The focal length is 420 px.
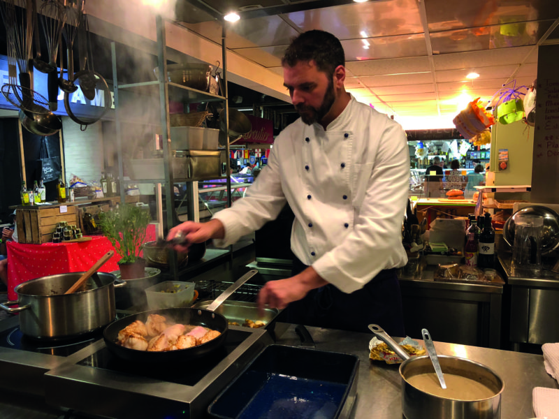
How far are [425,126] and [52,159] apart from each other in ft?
34.0

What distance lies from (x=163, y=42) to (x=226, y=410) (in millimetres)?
2358

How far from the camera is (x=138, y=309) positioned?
1.67 m

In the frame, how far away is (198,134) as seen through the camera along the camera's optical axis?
2898 millimetres

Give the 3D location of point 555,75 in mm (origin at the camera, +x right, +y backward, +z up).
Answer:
(2173, -3277, 1057)

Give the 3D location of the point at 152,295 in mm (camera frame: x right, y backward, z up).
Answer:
(-473, -1555, -322)

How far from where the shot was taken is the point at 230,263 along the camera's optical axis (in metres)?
3.30

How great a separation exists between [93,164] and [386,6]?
4722 mm

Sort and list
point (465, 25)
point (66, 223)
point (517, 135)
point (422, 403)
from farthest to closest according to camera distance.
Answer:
point (517, 135) → point (66, 223) → point (465, 25) → point (422, 403)

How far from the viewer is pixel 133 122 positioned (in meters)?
3.06

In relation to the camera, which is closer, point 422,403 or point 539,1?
point 422,403

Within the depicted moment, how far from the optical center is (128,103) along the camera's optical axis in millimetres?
2924

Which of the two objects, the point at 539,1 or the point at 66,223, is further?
the point at 66,223

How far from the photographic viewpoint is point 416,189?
828 centimetres

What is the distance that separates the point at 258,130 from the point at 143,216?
19.0 feet

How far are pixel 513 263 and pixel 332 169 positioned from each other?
172cm

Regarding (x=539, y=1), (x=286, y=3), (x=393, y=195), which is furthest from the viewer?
(x=539, y=1)

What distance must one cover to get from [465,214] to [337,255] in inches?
256

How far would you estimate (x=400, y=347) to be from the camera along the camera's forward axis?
118 cm

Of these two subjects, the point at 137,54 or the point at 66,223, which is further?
the point at 66,223

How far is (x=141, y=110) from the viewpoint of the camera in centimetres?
306

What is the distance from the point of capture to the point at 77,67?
198 inches

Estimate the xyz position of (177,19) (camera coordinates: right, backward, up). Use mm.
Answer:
(-726, -2957, 1346)
